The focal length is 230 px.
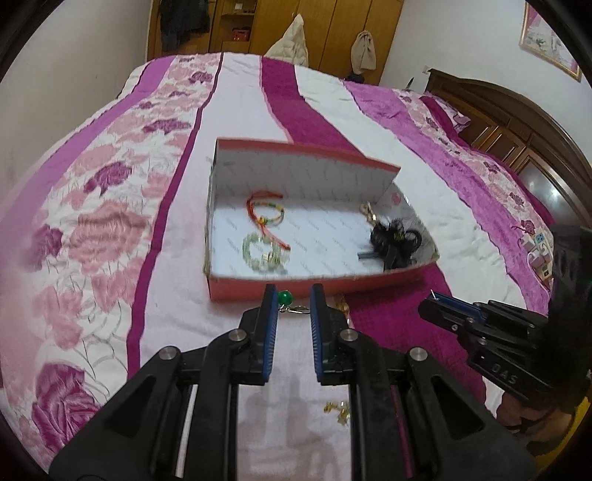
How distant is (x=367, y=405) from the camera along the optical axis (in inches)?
1.83

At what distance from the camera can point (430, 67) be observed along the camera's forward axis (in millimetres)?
1378

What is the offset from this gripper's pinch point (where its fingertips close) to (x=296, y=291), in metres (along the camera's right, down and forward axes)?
(0.004, 0.015, 0.070)

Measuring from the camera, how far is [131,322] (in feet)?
0.519

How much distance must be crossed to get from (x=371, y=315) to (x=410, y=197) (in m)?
0.291

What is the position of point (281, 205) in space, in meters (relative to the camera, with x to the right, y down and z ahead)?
(-0.015, -0.041, 0.309)

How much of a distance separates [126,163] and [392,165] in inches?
16.77

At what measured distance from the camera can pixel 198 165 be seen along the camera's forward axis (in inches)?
13.00

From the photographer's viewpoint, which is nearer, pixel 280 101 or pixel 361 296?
pixel 361 296

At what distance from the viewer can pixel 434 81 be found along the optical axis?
1.338 meters

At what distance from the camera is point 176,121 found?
0.440 meters

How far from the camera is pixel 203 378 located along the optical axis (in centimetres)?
5.8

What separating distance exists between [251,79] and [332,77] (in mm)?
472

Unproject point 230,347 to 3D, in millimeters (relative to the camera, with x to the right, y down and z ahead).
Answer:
(-23, 41, 75)

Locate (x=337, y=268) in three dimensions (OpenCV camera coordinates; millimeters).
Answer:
(53, 37, 256)

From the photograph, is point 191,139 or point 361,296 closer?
point 361,296

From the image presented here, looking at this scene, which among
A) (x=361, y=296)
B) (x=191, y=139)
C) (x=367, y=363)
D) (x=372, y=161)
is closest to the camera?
(x=367, y=363)

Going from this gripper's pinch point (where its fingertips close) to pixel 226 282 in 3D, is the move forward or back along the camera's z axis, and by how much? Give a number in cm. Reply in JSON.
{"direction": "forward", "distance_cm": 4.2}

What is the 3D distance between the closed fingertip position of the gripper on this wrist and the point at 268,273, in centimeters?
10.3

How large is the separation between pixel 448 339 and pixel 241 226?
29.4cm

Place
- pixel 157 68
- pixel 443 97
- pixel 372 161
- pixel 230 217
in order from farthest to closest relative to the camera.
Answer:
pixel 443 97
pixel 157 68
pixel 372 161
pixel 230 217

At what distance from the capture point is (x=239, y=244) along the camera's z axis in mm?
247

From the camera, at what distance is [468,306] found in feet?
0.472

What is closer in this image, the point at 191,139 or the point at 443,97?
the point at 191,139

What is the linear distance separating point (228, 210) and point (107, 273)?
0.553ft

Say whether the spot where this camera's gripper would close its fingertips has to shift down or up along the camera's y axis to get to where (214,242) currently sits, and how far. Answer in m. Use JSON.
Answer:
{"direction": "up", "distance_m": 0.027}

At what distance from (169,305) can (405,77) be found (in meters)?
2.659
